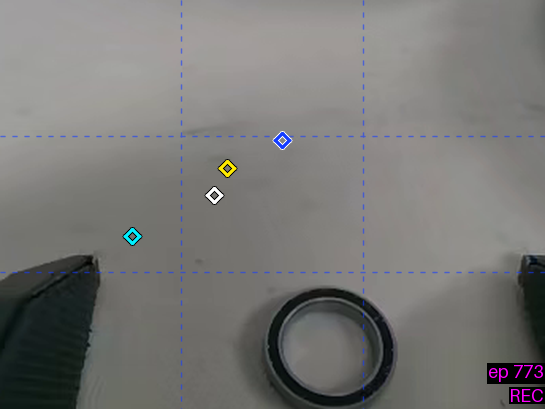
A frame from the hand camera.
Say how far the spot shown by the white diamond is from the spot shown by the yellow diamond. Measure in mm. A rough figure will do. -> Straight-line distance, the spot shown by the white diamond to the spot shown by the yellow diamond: 7 millimeters.
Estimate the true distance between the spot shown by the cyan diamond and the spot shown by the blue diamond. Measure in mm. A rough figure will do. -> The distance separating the spot shown by the cyan diamond and the spot shown by the blue diamond is roughly 34 millimeters.
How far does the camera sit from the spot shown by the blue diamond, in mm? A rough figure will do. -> The distance from the camera to the spot shown by the blue diamond comes out to 121 millimeters.
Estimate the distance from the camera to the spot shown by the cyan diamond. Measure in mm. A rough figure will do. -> The distance from the camera to the spot shown by the cyan diamond comes out to 107 millimeters.
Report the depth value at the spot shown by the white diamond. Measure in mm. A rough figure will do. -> The spot shown by the white diamond appears at a camera distance of 113 millimeters.
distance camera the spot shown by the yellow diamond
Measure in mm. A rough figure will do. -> The estimated depth of the spot shown by the yellow diamond from the camera is 116 millimeters.
